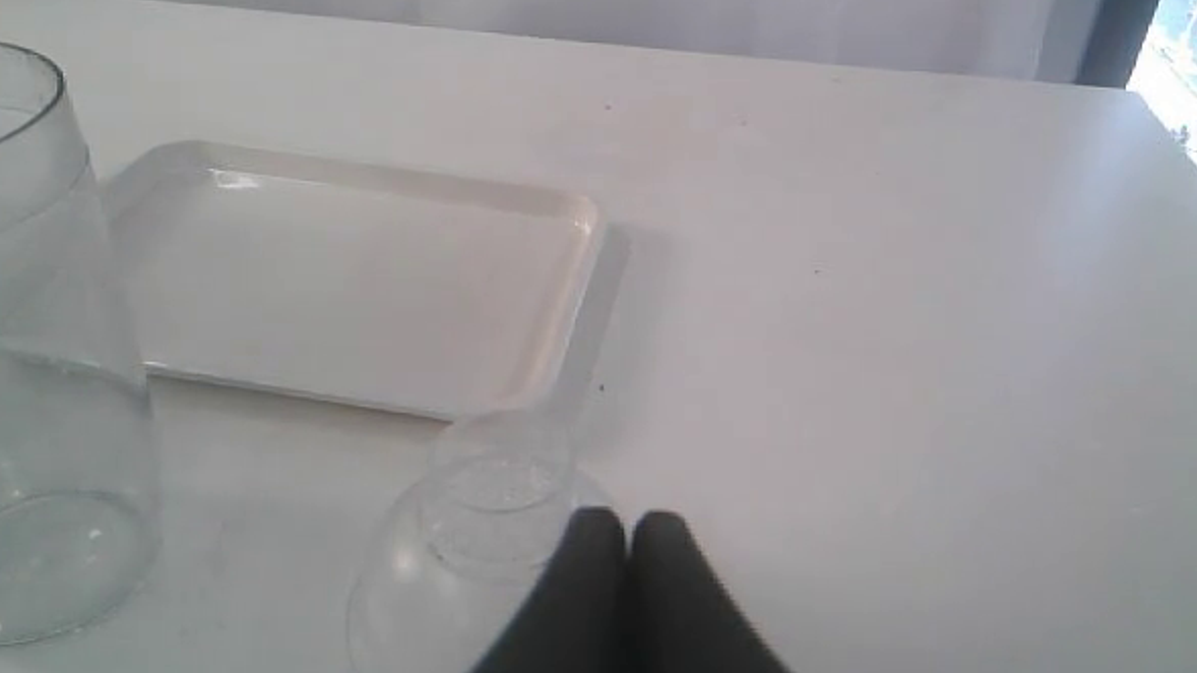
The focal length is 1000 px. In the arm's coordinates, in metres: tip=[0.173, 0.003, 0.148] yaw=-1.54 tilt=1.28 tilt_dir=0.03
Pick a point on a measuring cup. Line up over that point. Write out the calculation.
Measuring cup: at (31, 366)
Spot straight below the gripper: below the picture
Error right in the picture ≈ -0.151 m
Error up in the picture ≈ 0.131 m
Picture right, in the arm's axes = (cos(yaw), sin(yaw)) = (cos(-1.54), sin(-1.54)) = (0.031, -1.000)
Picture up, in the arm's axes = (-sin(yaw), cos(yaw)) = (1.000, 0.031)
Move = error right × picture right + error up × picture up = -0.151 × (0.031, -1.000) + 0.131 × (1.000, 0.031) = (0.126, 0.155) m
New position = tip + move = (0.173, 0.003) + (0.126, 0.155) = (0.299, 0.158) m
Distance to move = √(0.126² + 0.155²) = 0.200 m
Lined up already (within 0.02 m)? 0.200 ≥ 0.02, so no
